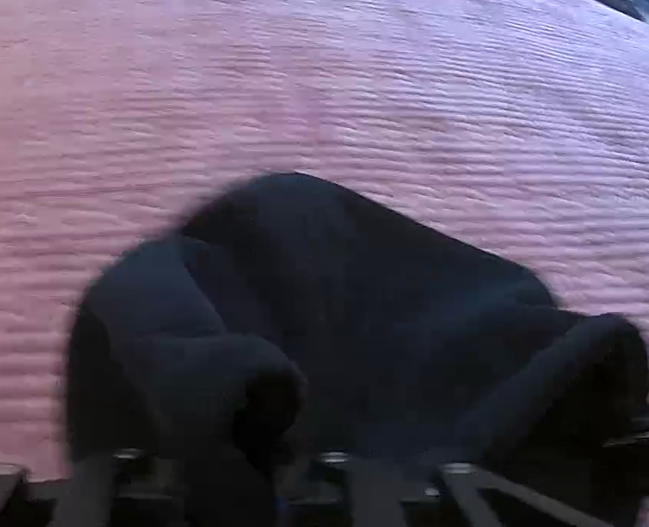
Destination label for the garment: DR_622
Q1. For the spot at (22, 415) and the spot at (290, 137), which is farther from the camera?
A1. spot at (290, 137)

Q2. Which has the lower depth value, the spot at (605, 13) or the spot at (625, 225)?
A2. spot at (625, 225)

Q3. The dark navy garment at (355, 315) or the pink bedspread at (2, 115), which one's closer?
A3. dark navy garment

Q4. how far the dark navy garment at (355, 315) from the pink bedspread at (2, 115)
(in cm) Round it. Just the number.
A4. 26

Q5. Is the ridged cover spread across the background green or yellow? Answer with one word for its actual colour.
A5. Pink

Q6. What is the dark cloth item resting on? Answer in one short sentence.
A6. The dark cloth item is resting on a ridged bed cover.

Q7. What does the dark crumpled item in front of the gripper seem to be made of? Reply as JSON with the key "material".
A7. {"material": "fabric"}

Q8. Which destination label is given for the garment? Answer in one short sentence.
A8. The garment's destination label is DR_622.

